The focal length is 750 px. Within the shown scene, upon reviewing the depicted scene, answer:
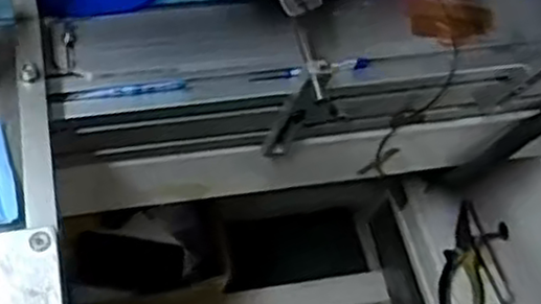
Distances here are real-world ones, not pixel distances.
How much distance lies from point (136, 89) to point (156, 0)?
0.339 ft

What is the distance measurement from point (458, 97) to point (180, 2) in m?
0.267

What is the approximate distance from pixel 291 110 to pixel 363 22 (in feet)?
0.337

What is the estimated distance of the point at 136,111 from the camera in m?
0.598

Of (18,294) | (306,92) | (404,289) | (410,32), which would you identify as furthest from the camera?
(404,289)

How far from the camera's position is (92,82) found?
23.09 inches

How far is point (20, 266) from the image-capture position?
1.515ft

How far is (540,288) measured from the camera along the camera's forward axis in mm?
906

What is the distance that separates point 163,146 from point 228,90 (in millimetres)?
92

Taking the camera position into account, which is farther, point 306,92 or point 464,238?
point 464,238

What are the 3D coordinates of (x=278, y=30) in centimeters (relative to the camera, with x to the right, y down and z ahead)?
(0.7, -10.5, 64.5)

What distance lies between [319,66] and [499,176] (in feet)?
1.461

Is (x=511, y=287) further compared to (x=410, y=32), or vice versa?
(x=511, y=287)

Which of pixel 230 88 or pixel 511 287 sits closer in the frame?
pixel 230 88

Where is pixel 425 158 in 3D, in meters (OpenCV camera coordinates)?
(0.199, 0.007, 1.001)

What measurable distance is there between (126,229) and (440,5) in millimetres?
625

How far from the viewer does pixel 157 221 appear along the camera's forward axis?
3.729 feet

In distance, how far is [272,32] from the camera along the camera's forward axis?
64.8cm

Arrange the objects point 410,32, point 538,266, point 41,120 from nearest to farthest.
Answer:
1. point 41,120
2. point 410,32
3. point 538,266

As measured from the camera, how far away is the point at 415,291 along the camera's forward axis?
40.60 inches

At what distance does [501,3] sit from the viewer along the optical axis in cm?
69.4

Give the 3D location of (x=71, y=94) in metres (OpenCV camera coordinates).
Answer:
(-0.154, -0.044, 0.572)

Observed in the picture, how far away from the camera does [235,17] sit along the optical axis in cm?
66.9
